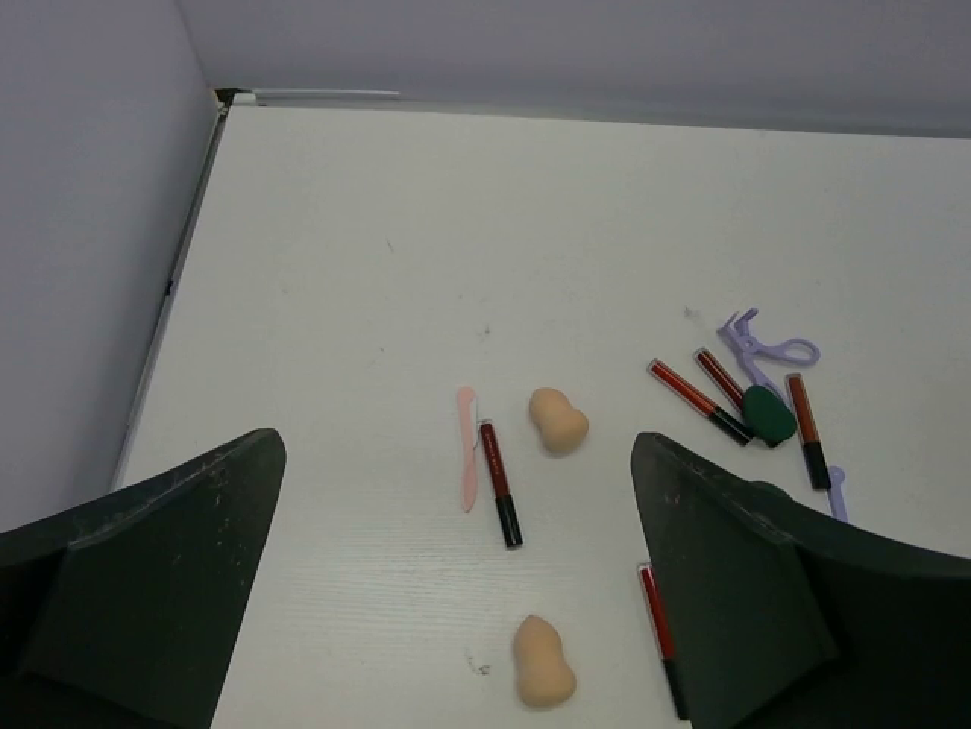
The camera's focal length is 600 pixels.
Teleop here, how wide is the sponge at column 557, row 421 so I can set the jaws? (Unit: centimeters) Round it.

4 centimeters

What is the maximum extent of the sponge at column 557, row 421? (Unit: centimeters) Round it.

5 centimeters

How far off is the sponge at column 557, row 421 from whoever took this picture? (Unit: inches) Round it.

18 inches

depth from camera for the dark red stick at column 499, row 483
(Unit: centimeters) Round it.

46 centimeters

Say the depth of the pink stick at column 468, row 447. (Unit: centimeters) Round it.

48 centimeters

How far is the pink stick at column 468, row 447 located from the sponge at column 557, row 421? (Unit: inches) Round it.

3 inches

